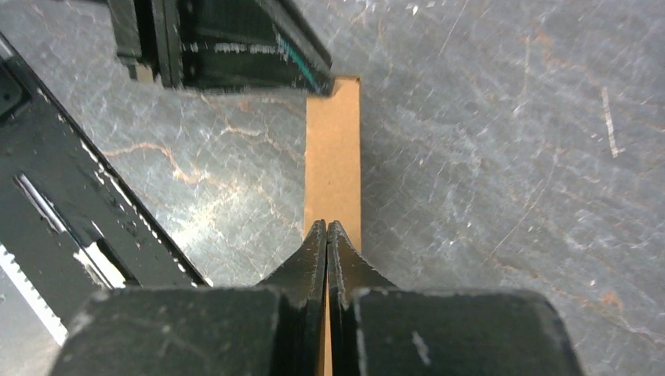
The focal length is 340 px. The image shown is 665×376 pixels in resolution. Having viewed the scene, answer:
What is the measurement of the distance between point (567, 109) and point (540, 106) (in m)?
0.026

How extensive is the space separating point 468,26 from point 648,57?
0.584 feet

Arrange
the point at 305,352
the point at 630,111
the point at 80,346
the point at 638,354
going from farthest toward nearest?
the point at 630,111, the point at 638,354, the point at 305,352, the point at 80,346

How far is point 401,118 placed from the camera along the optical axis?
32.9 cm

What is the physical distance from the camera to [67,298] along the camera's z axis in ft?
1.008

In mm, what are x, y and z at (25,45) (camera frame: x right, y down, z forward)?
(-312, -147, 344)

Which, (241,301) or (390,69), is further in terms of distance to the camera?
(390,69)

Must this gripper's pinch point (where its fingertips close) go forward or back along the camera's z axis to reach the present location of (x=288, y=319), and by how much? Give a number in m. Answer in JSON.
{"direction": "back", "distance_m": 0.108}

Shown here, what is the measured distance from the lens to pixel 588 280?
307 mm

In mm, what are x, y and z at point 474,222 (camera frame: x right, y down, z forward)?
(134, 31, 315)

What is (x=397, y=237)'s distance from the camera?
315 mm

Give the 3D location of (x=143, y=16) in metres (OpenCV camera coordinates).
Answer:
(-0.081, -0.075, 0.146)

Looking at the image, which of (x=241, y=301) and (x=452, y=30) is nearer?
(x=241, y=301)

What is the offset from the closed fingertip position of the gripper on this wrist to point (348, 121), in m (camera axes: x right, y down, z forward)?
(0.012, -0.055, 0.042)

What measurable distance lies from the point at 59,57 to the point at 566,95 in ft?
1.672

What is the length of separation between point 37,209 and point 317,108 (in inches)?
12.03

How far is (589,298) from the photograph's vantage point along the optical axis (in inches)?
12.03

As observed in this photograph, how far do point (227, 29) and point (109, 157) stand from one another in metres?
0.241

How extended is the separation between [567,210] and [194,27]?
340mm

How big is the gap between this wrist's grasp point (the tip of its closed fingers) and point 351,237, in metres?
0.036

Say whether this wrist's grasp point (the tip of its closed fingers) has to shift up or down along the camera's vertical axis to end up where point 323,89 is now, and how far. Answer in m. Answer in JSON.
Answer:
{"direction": "up", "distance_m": 0.072}

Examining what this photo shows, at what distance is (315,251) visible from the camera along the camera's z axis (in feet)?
0.340

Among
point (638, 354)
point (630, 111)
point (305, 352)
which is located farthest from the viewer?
point (630, 111)

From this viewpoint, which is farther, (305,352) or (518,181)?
(518,181)

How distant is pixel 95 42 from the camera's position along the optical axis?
343 mm

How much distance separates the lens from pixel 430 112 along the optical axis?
1.080ft

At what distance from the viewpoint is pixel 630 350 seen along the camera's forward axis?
0.300m
